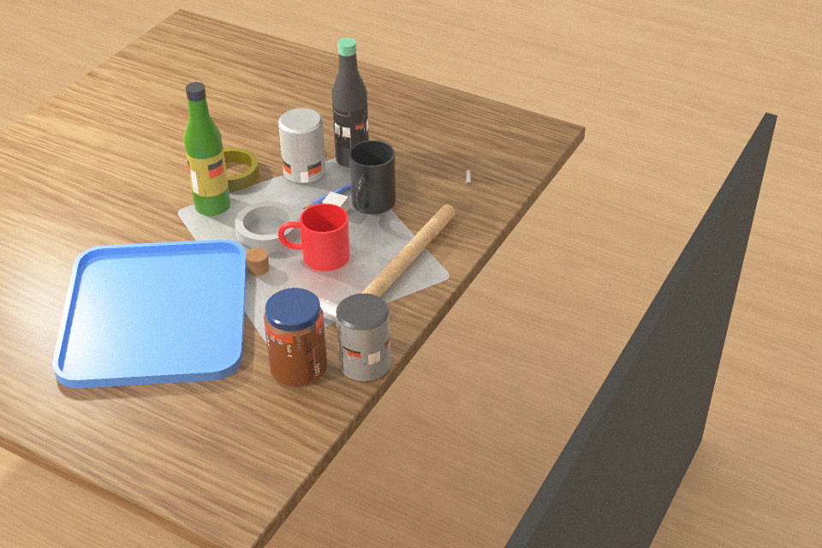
Depth ordering question: the spot at pixel [661, 546] in front of the can seen at [363, 336] relative to the camera? True or false?
False.

Depth ordering question: the spot at pixel [413, 51] in front of the bottle seen at [205, 156] relative to the camera? True or false?
False.

Depth ordering question: the spot at pixel [199, 128] in front of the spot at pixel [499, 512] relative to the camera? True or false?
True.

Depth ordering question: the spot at pixel [82, 280] in front of the spot at pixel [788, 100] relative to the camera? True or false?
True.

